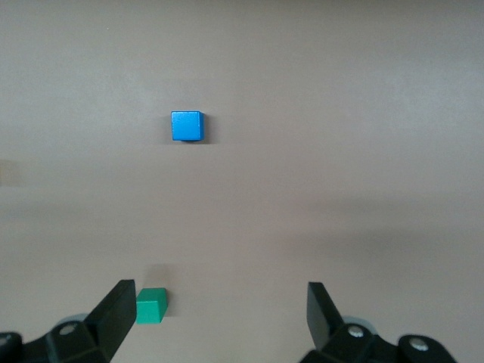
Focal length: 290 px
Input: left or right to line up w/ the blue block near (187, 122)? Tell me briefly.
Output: Left, judging by the image.
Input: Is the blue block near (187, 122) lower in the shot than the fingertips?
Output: No.
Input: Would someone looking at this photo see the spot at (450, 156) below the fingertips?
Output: No.
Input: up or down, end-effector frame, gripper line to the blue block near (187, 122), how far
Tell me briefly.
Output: Moving 12.3 cm up aligns it.
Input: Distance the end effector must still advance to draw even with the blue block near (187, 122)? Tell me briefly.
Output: It's 36.2 cm.
